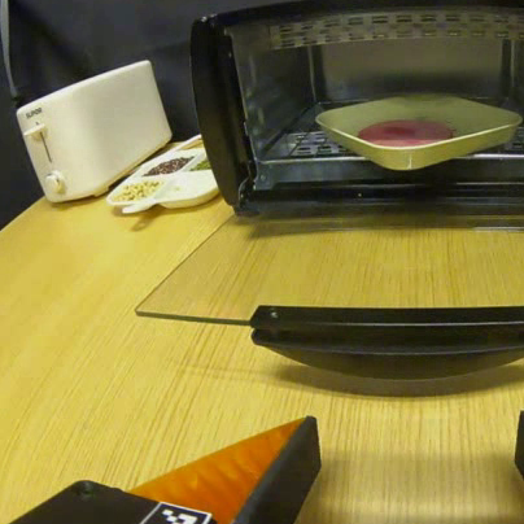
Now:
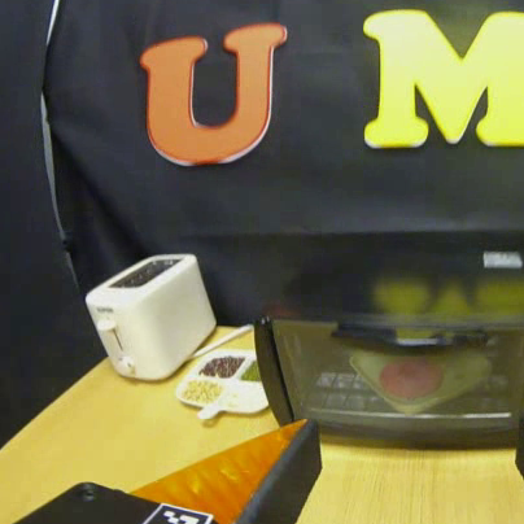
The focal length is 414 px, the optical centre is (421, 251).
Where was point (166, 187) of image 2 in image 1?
[123, 12]
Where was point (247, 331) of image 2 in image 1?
[206, 147]
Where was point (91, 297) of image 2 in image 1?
[25, 109]
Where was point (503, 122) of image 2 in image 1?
out of view
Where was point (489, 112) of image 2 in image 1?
out of view
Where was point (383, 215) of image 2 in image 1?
hidden
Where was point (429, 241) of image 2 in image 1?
hidden
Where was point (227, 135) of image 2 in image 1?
out of view
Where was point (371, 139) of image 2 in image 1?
out of view
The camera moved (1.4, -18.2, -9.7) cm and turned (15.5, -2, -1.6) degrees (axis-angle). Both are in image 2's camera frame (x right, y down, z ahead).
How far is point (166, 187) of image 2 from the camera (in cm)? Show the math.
In image 1: (123, 12)
Lens distortion: too large to triangulate
Estimated depth ≈ 64.4 cm
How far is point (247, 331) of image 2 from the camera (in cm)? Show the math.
In image 1: (206, 147)
Lens distortion: too large to triangulate
Estimated depth ≈ 64.1 cm
